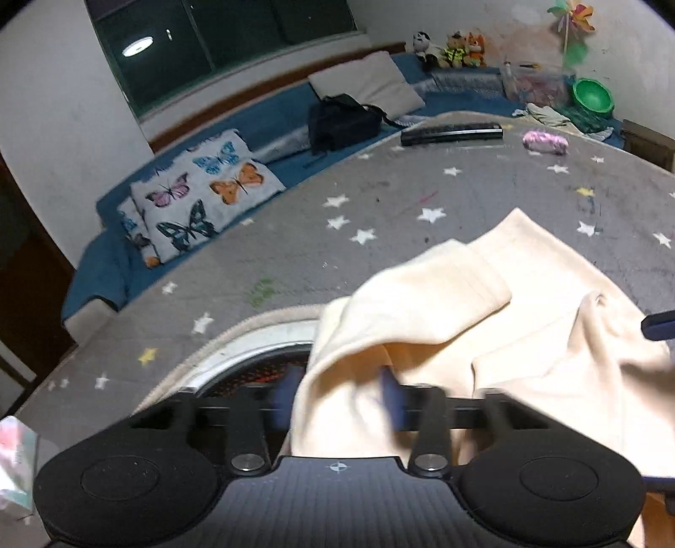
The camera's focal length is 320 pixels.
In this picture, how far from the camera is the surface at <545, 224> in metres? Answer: 0.240m
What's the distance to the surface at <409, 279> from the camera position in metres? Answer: 0.204m
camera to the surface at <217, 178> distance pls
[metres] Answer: 1.203m
